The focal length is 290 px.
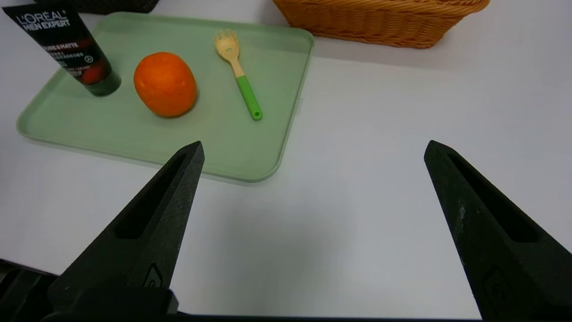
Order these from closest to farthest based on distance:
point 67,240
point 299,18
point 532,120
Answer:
point 67,240, point 532,120, point 299,18

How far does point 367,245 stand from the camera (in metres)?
0.297

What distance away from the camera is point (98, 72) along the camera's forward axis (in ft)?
1.288

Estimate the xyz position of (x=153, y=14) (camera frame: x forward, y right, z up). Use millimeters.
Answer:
(493, -230, 253)

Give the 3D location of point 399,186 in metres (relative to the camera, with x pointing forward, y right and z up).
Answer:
(0.325, 0.125, -0.026)

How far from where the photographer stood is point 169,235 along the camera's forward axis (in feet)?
0.277

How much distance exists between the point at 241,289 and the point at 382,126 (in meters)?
0.250

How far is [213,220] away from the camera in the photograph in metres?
0.321

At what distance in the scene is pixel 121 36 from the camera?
0.487 metres

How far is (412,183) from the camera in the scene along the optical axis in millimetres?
326

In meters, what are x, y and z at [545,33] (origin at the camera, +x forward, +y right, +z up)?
(0.426, 0.381, 0.191)

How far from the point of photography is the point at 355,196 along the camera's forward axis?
324mm

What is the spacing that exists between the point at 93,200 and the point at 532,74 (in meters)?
0.590

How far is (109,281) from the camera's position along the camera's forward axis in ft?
0.198

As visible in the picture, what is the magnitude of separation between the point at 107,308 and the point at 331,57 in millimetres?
433

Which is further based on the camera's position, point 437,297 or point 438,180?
point 437,297

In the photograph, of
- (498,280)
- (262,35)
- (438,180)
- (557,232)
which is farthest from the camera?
(262,35)

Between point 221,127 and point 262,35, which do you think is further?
point 262,35

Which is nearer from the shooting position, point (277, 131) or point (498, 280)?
point (498, 280)

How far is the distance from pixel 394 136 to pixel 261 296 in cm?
23.9

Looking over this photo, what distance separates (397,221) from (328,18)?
293 mm

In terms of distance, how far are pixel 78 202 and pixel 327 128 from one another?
315 millimetres

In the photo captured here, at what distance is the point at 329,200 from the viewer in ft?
1.061
